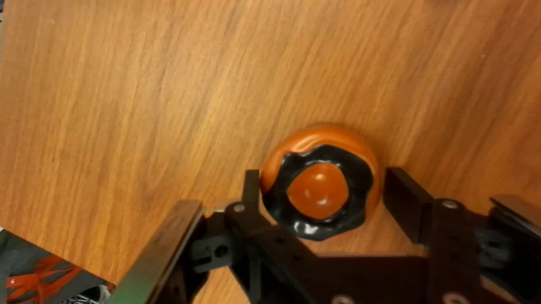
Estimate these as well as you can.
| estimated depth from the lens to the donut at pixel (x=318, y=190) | 0.149m |
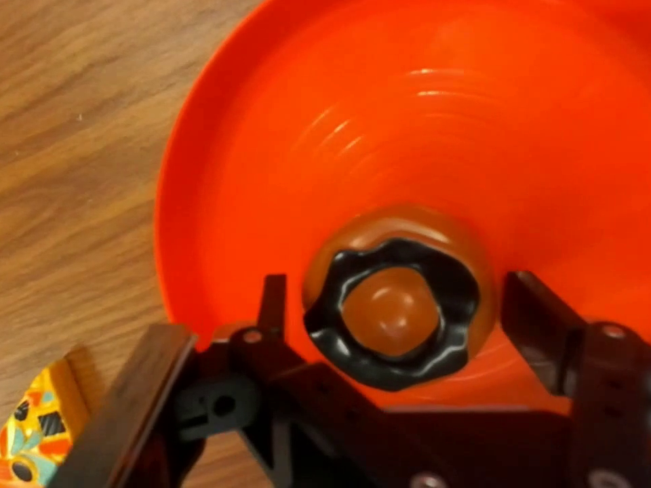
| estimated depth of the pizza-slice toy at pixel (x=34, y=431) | 0.207m |
